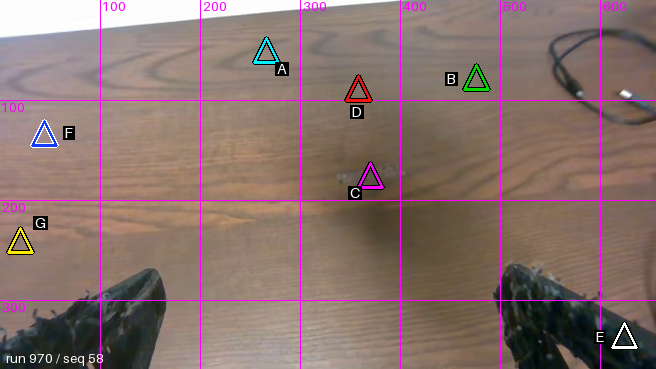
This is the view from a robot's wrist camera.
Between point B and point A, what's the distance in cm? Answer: 30.5 centimetres
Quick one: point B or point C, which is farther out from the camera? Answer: point B
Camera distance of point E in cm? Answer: 5.9 centimetres
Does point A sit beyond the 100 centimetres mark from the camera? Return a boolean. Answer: false
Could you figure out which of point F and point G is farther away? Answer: point F
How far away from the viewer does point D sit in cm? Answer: 45.8 centimetres
